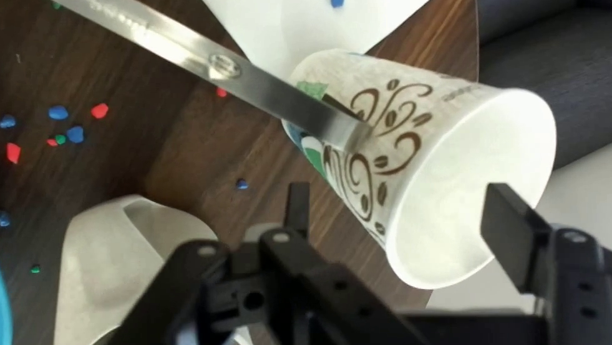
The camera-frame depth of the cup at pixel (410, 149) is 0.155 m.
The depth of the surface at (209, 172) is 0.264 m.
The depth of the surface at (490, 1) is 1.055 m.
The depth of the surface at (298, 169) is 0.282 m.
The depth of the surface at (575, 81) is 1.012 m.
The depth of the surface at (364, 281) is 0.338 m.
